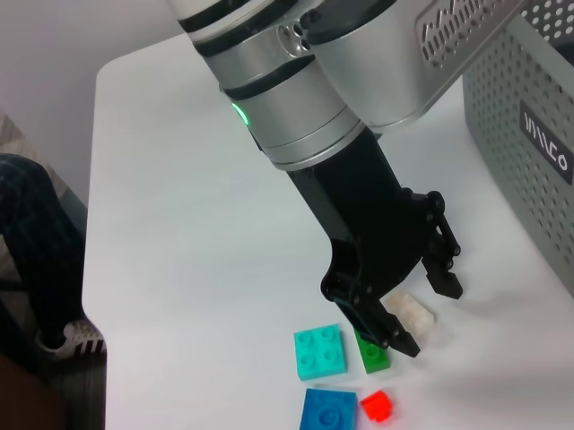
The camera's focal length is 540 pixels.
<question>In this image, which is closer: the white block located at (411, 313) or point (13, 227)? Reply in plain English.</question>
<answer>Between the white block located at (411, 313) and point (13, 227), the one that comes first in depth is the white block located at (411, 313).</answer>
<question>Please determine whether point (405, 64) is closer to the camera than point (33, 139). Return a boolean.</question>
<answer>True</answer>
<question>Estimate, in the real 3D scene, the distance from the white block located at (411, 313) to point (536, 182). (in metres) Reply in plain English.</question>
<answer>A string stretched from the white block located at (411, 313) to point (536, 182) would measure 0.115 metres.</answer>
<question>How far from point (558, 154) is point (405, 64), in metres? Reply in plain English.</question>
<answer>The distance separating point (405, 64) and point (558, 154) is roughly 0.145 metres.</answer>
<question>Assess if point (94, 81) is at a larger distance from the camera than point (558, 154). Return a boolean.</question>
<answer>True</answer>
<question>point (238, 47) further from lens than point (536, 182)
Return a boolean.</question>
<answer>False</answer>
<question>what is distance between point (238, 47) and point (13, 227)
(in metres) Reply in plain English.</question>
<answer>A straight line from point (238, 47) to point (13, 227) would be 1.097 metres long.</answer>
